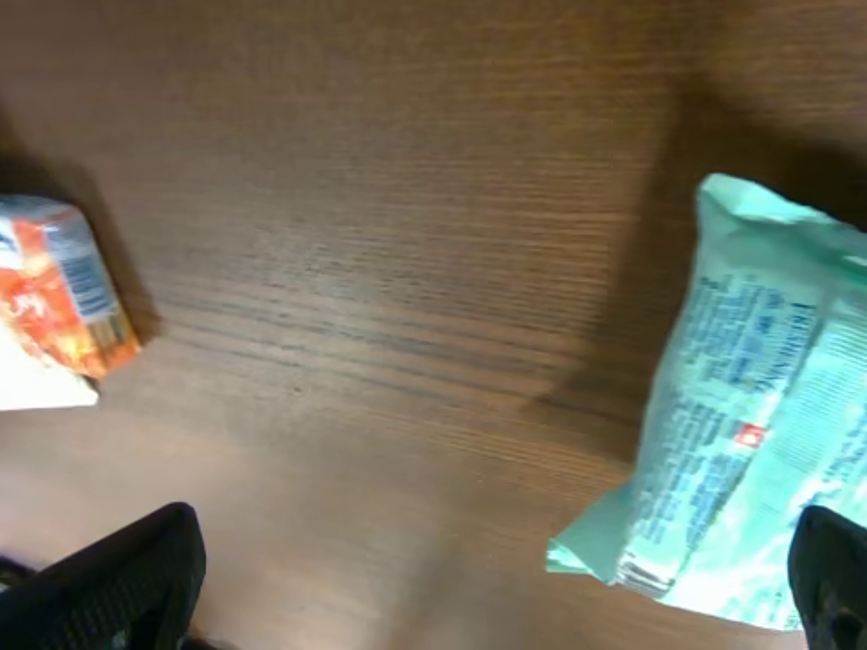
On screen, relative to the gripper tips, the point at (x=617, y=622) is lower.
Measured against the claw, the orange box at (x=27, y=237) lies left.
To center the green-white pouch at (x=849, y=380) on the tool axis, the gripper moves 2.7 inches right and 0.6 inches up.
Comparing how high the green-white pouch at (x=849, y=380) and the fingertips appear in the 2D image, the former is higher.
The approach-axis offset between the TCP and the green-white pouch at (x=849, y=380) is 1.1 inches.
